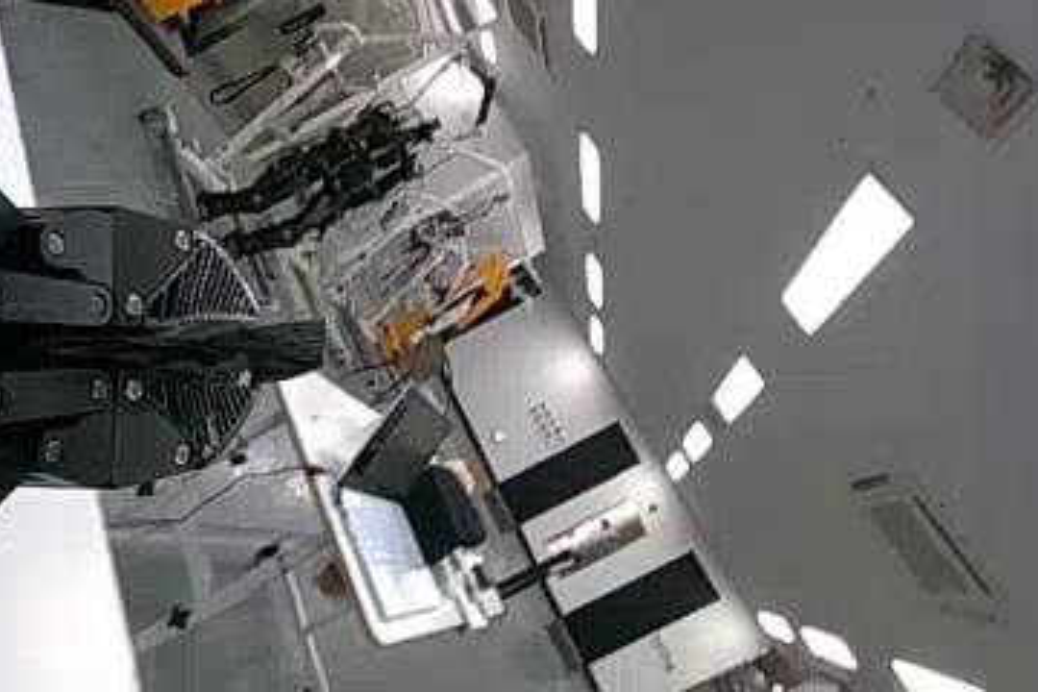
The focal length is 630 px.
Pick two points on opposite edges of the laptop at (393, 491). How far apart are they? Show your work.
True size ≈ 37.4 cm
Edges: (385, 615), (400, 399)
Size in pixels = sqrt((400 - 385)^2 + (615 - 399)^2) = 217 px
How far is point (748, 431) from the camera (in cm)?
530.7
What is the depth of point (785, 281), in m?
3.538
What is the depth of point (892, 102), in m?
2.202
